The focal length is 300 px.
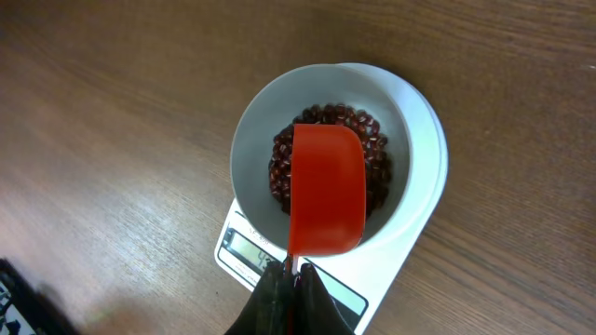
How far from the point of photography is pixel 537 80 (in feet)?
0.699

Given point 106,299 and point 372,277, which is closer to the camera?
point 372,277

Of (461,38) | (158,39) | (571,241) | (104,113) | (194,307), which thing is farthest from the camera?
(104,113)

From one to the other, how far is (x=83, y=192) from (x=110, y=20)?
24.0 centimetres

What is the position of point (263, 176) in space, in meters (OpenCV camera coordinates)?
(-0.024, 0.007, 0.228)

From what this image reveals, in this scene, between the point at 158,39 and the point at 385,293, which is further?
the point at 158,39

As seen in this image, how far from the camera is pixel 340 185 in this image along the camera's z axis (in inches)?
3.78

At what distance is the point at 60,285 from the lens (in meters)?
0.421

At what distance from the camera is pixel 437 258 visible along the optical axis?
23.2 cm

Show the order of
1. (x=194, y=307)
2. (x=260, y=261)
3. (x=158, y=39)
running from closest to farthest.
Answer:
(x=260, y=261) → (x=194, y=307) → (x=158, y=39)

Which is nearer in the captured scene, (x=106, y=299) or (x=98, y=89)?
(x=106, y=299)

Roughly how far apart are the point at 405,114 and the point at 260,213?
121mm

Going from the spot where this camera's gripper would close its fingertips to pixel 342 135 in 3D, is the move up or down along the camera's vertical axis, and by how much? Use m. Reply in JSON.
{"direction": "up", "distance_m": 0.046}

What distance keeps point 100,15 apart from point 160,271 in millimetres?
363

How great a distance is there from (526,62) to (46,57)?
0.621 metres

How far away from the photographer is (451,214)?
230 millimetres

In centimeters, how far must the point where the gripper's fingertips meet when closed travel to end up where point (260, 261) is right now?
18.8

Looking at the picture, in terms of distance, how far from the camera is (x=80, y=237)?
40.9cm

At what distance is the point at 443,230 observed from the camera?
0.758ft

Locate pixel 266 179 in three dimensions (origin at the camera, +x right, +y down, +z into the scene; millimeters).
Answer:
(-22, 9, 230)

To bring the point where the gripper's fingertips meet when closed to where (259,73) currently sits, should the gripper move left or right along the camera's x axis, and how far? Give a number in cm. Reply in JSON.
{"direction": "left", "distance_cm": 3.7}

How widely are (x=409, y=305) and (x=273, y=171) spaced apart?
5.94 inches

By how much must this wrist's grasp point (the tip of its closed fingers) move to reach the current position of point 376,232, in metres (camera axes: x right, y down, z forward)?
(0.045, 0.001, 0.074)

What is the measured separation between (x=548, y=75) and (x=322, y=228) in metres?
0.223

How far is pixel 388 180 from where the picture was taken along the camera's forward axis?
0.205 meters

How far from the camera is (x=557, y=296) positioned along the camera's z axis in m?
0.201

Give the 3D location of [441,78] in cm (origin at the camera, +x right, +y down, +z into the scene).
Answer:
(11.6, -7.0, 23.8)
